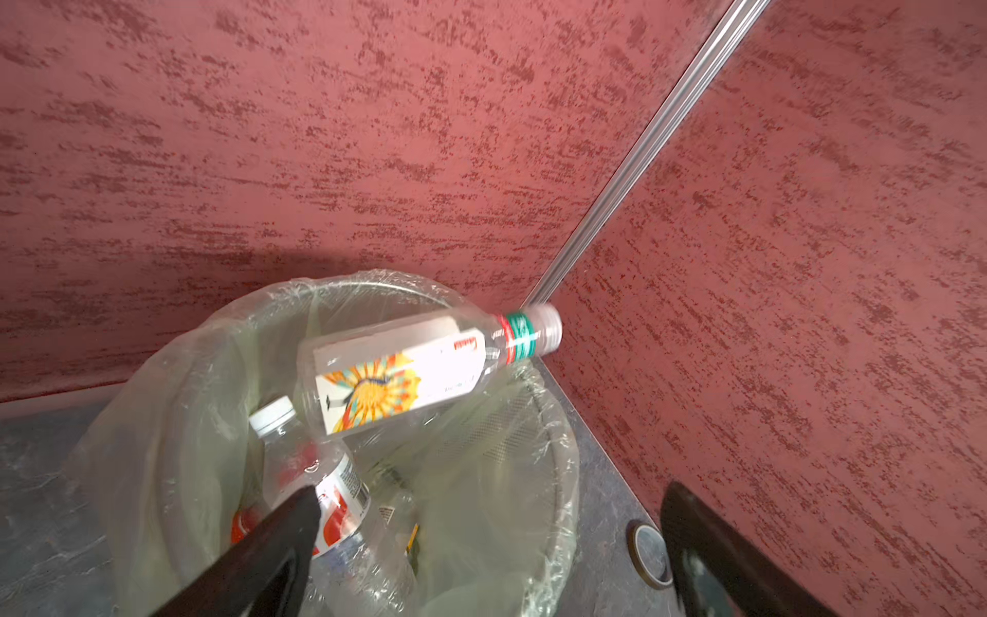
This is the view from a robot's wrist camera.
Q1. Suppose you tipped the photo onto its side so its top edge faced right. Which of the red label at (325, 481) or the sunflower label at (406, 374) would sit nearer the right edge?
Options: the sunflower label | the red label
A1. the sunflower label

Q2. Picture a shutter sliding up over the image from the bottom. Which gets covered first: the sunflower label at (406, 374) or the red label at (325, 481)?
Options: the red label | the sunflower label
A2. the red label

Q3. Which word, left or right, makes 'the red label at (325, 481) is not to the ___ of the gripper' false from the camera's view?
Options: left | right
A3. left

